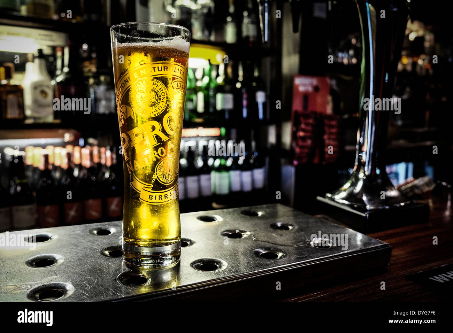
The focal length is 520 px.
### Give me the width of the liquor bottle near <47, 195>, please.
6.9cm

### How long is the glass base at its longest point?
5.7cm

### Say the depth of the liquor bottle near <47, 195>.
153.3cm

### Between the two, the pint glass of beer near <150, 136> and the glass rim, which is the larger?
the pint glass of beer

